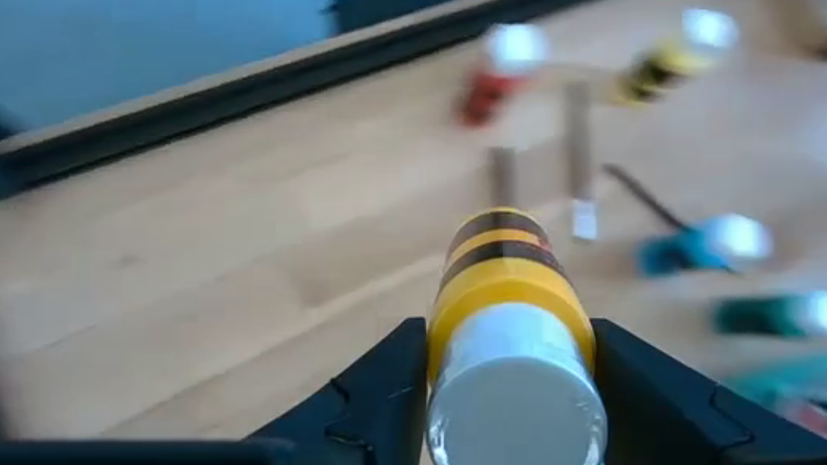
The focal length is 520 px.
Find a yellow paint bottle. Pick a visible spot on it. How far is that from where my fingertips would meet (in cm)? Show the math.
Where the fingertips would meet: at (504, 341), depth: about 11.0 cm
Yellow paint bottle: at (687, 55), depth: about 36.8 cm
Ahead = object depth - fingertip depth = 36.8 - 11.0 = 25.8 cm
Right of the fingertips: about 15.5 cm
Down from the fingertips: about -15.9 cm
Straight-line distance = sqrt(ahead^2 + right^2 + down^2) = sqrt(25.8^2 + 15.5^2 + (-15.9)^2) = 34.0 cm
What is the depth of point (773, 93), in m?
0.483
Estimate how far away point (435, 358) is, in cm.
9.4
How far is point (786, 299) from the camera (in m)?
0.364
